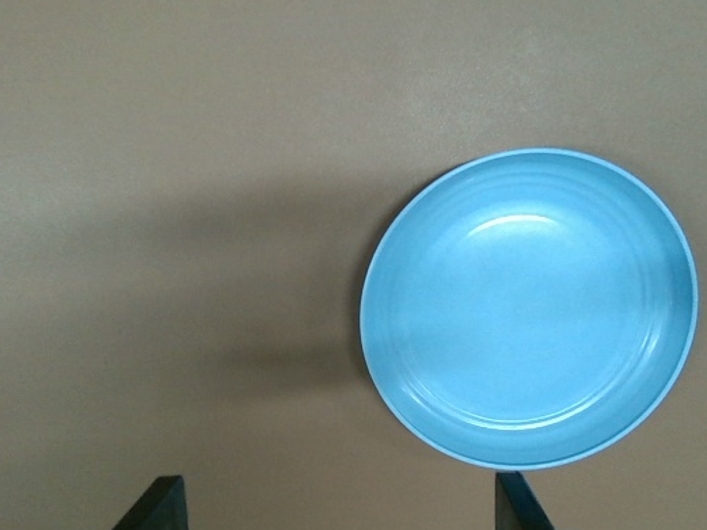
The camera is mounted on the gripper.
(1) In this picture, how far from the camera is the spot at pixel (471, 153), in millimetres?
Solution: Depth: 310 mm.
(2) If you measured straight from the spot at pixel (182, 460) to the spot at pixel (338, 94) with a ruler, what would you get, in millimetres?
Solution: Roughly 262 mm in a straight line.
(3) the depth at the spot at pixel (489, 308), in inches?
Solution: Depth: 12.6 in.
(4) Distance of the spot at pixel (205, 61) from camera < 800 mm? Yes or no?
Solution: yes
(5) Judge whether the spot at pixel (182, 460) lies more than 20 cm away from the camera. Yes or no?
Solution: yes
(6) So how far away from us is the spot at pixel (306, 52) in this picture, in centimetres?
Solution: The camera is 30.5 cm from the spot at pixel (306, 52).
